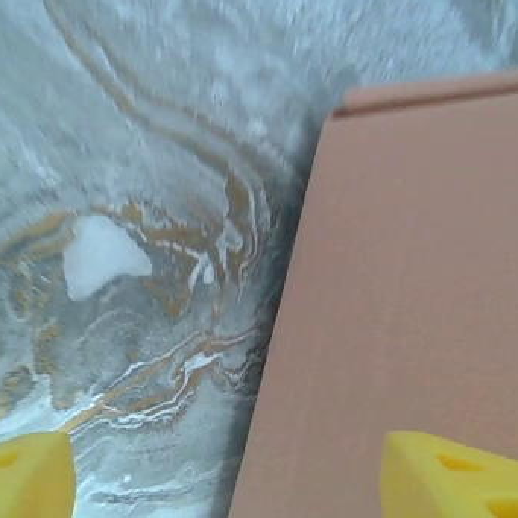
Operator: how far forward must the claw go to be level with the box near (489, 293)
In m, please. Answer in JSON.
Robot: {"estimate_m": 0.037}
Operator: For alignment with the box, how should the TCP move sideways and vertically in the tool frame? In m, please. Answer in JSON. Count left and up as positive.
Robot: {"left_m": -0.054, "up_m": 0.009}
